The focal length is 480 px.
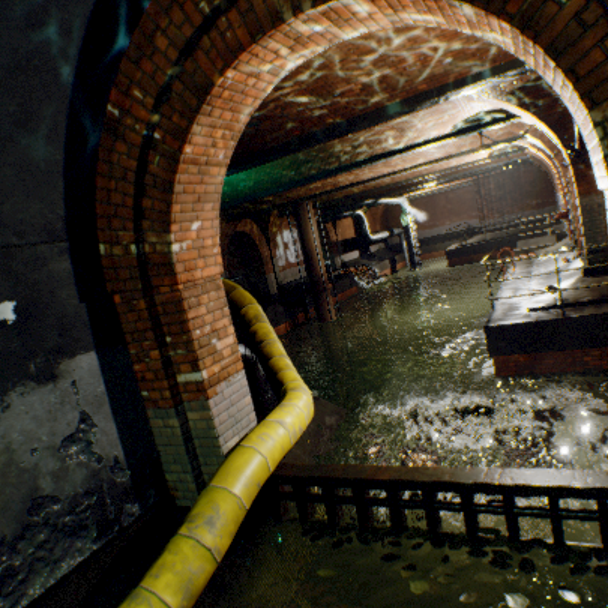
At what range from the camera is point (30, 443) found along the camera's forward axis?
3465 mm

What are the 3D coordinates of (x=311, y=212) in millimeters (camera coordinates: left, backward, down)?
(-295, -22428, -4124)

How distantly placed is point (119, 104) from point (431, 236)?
45.7m

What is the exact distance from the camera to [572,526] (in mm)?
3813

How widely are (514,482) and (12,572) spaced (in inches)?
144

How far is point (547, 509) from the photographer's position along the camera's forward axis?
11.6 feet

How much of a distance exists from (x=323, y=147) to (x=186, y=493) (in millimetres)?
9610

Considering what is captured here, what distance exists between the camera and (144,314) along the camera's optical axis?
4.21m

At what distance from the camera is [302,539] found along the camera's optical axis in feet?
14.2

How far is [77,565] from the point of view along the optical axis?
3620 millimetres

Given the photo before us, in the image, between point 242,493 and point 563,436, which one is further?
point 563,436

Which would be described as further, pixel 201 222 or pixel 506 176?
pixel 506 176

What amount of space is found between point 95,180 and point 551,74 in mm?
3413

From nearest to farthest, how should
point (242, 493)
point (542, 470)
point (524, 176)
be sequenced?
point (542, 470)
point (242, 493)
point (524, 176)

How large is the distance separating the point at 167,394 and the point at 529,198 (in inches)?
1386

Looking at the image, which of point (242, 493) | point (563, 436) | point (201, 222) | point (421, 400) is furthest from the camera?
point (421, 400)

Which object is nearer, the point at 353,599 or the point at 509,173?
the point at 353,599

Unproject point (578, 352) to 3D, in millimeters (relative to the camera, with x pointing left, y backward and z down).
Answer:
(-5565, -10002, 1017)

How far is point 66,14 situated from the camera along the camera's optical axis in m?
3.13

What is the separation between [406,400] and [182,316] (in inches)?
765

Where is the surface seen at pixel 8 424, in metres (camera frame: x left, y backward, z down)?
(2.15, -3.34, 0.88)

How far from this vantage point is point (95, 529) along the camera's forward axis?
3.83 meters

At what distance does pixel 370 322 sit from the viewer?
33.7 m
